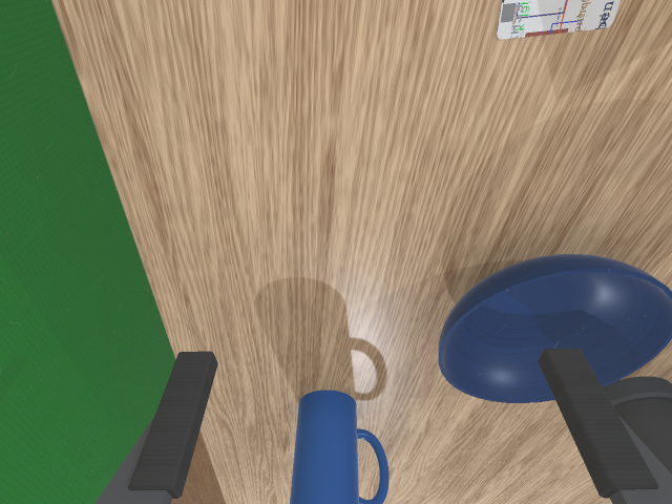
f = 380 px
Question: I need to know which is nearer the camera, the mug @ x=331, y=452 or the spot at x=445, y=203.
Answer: the spot at x=445, y=203

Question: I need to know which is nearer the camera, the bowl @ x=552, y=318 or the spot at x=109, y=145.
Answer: the spot at x=109, y=145

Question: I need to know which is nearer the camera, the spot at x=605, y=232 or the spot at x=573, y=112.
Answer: the spot at x=573, y=112

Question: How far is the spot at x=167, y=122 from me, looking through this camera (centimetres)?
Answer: approximately 21.6 centimetres

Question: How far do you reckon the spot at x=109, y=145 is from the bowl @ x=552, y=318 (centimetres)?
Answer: approximately 35.2 centimetres

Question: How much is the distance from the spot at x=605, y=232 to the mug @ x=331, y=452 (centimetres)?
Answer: approximately 29.7 centimetres

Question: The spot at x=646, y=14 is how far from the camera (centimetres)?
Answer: approximately 17.8 centimetres

